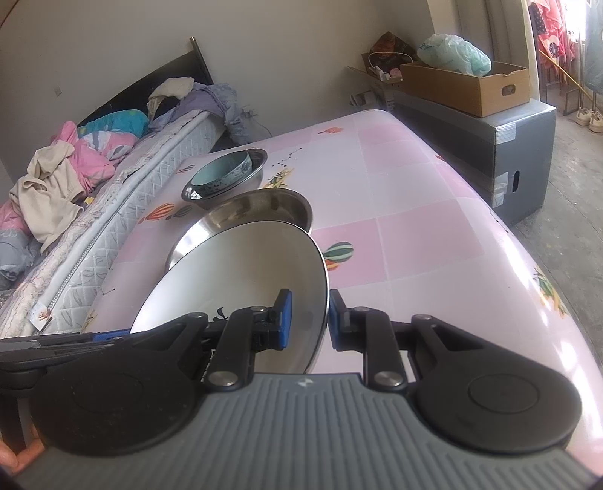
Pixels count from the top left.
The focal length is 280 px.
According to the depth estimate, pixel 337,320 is ten centimetres from the camera.
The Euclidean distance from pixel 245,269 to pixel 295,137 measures fifty-one centimetres.
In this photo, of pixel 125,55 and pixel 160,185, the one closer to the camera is pixel 160,185.
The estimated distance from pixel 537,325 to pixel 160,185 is one hundred nineteen centimetres.
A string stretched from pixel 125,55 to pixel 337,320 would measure two hundred thirty-eight centimetres.
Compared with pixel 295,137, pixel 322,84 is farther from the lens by one hundred ten centimetres.
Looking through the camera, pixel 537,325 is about sixteen centimetres away.
